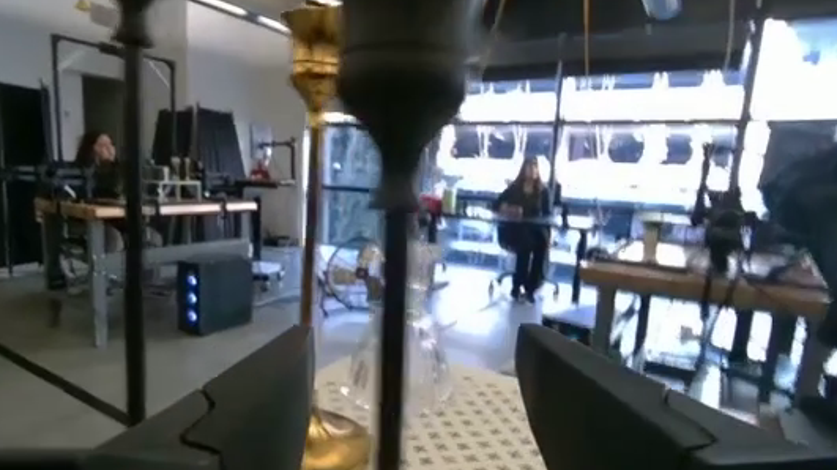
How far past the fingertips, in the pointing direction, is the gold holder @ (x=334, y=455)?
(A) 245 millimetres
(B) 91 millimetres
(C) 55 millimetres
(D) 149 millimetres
(B)
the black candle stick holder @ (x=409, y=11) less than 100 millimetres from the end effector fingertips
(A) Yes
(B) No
(A)
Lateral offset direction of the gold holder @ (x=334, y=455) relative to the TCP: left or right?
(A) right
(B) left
(B)
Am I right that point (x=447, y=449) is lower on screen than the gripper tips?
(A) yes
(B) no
(A)
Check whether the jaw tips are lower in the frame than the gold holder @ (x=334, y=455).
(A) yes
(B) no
(B)
